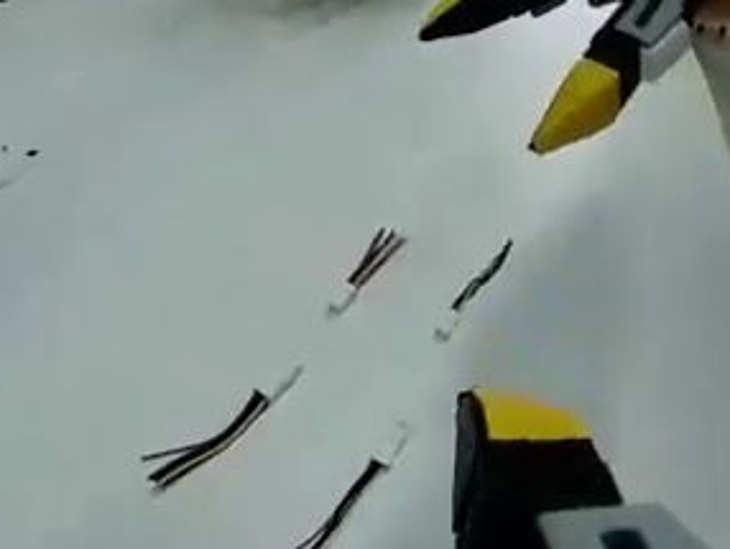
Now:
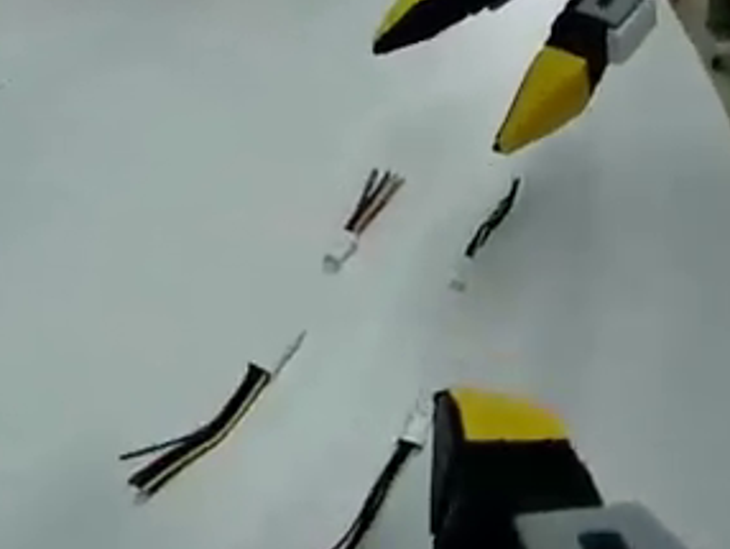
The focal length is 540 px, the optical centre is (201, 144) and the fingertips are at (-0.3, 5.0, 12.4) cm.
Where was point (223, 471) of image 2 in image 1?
[221, 480]
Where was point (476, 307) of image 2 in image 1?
[460, 354]
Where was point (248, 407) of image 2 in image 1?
[249, 426]
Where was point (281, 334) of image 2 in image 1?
[281, 367]
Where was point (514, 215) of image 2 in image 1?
[505, 272]
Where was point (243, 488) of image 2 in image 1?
[234, 497]
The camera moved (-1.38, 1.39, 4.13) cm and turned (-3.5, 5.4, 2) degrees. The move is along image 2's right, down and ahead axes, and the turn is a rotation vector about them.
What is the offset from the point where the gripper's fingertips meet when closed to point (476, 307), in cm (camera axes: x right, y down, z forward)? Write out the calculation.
In image 1: (460, 354)
Lens distortion: large, but it mostly cancels out here
Corrected for the turn = (460, 354) rotated by (3.5, -5.4, -2) degrees = (401, 302)
Disparity in x = 401 - 476 = -75 px
Pixels from centre = 401 - 201 = 200 px
Depth = (focal length * move right - pixels from centre * move ahead) / disparity = (540 * (-1.38) - 200 * 4.13) / (-75) = (-745.2 - 826) / (-75) = -1571.2 / (-75) = 20.9 cm
Right of the camera ~ 12.1 cm
Down from the camera ~ 7.2 cm
From the fingertips = (right, down, depth) - fingertips = (12.1, 7.2, 20.9) - (-0.3, 5.0, 12.4) = (12.4, 2.2, 8.5) cm
If I closed now, would that point be between the fingertips? no
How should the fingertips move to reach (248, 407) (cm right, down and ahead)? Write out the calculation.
In image 1: (249, 426)
Lens distortion: large, but it mostly cancels out here
Corrected for the turn = (249, 426) rotated by (3.5, -5.4, -2) degrees = (206, 383)
Disparity in x = 206 - 248 = -42 px
Pixels from centre = 206 - 201 = 5 px
Depth = (focal length * move right - pixels from centre * move ahead) / disparity = (540 * (-1.38) - 5 * 4.13) / (-42) = (-745.2 - 20.65) / (-42) = -765.85 / (-42) = 18.2 cm
Right of the camera ~ 1.7 cm
Down from the camera ~ 9.7 cm
From the fingertips = (right, down, depth) - fingertips = (1.7, 9.7, 18.2) - (-0.3, 5.0, 12.4) = (2.0, 4.7, 5.8) cm
If I closed now, would that point be between the fingertips? no
